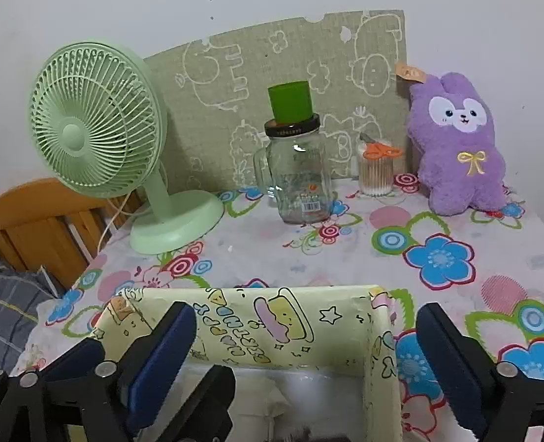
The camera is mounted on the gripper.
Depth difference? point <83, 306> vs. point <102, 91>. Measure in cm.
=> 8.6 cm
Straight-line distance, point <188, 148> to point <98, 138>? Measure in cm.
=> 24.9 cm
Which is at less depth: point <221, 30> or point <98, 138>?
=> Point <98, 138>
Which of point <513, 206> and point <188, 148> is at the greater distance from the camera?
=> Point <188, 148>
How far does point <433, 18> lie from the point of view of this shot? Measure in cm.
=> 34.6 cm
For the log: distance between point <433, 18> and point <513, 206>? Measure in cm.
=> 31.7 cm
